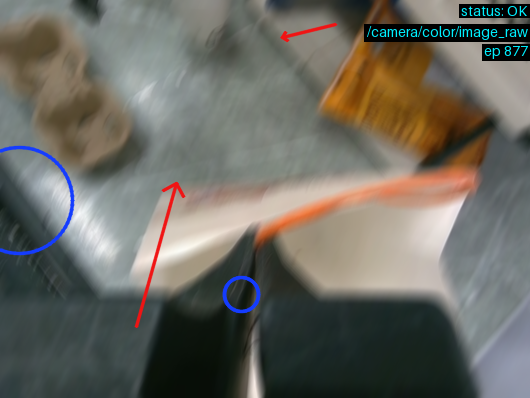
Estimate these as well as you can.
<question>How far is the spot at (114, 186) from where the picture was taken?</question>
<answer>About 43.9 centimetres.</answer>
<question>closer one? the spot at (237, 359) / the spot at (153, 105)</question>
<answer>the spot at (237, 359)</answer>
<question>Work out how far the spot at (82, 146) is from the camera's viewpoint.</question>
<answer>Looks like 43.7 centimetres.</answer>
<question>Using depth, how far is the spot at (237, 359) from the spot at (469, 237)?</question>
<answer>That's roughly 54.5 centimetres.</answer>
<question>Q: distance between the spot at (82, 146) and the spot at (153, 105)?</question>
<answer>Around 11.0 centimetres, point to point.</answer>
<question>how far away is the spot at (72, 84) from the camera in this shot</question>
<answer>The spot at (72, 84) sits about 41.1 centimetres away.</answer>
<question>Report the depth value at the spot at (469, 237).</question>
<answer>Roughly 51.0 centimetres from the viewpoint.</answer>
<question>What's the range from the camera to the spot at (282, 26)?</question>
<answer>Approximately 49.4 centimetres.</answer>
